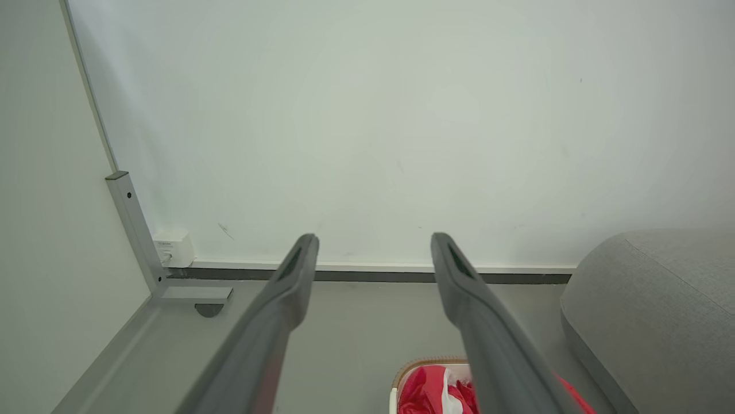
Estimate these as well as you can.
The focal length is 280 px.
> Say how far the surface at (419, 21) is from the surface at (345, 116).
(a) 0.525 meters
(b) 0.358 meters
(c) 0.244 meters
c
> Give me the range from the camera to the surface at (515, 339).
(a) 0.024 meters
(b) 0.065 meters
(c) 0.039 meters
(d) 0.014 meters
b
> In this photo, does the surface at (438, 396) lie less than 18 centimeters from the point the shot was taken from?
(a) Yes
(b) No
b
